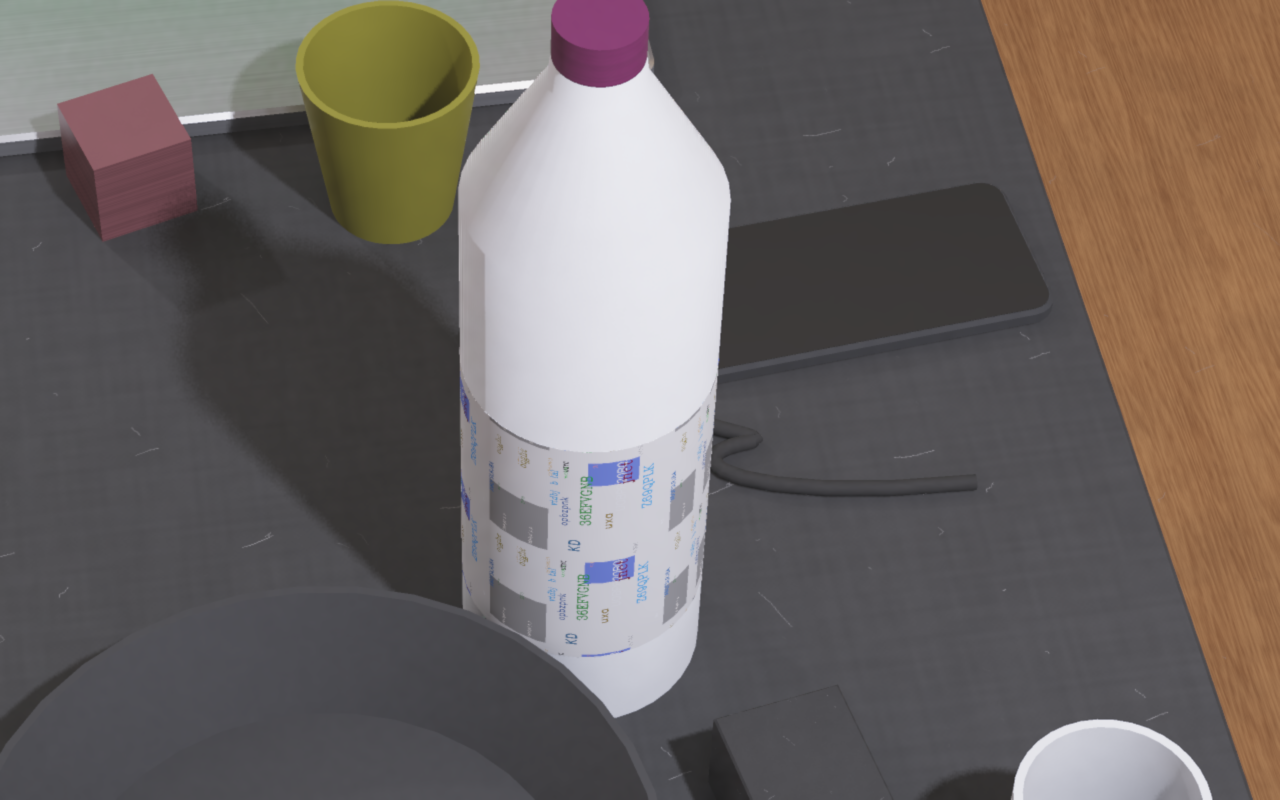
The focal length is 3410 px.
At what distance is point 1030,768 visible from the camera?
1.140m

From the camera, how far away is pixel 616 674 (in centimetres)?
123.1

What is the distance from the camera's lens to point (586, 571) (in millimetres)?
1181

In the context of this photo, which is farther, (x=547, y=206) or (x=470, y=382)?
(x=470, y=382)

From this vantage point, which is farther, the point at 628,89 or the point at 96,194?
the point at 96,194

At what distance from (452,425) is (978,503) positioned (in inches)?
8.18

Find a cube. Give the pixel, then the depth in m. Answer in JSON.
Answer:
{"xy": [127, 157], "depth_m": 1.371}

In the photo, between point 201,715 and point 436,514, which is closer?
point 201,715

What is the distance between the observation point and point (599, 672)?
4.027 ft

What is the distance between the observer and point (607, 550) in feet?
3.850

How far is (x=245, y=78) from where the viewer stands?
1.445m

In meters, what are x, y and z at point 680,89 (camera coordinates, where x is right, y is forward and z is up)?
(0.017, 1.466, 0.133)

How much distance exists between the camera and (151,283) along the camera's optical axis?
1383mm

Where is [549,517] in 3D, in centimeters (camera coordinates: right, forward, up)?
(-3.1, 116.1, -4.0)

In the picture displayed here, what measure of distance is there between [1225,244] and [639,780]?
116.6 centimetres

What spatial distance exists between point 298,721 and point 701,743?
0.147m

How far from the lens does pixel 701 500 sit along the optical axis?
1.195 m

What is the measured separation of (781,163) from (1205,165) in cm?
92.3

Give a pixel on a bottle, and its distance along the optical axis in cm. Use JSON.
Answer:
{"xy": [591, 360], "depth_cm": 109.7}
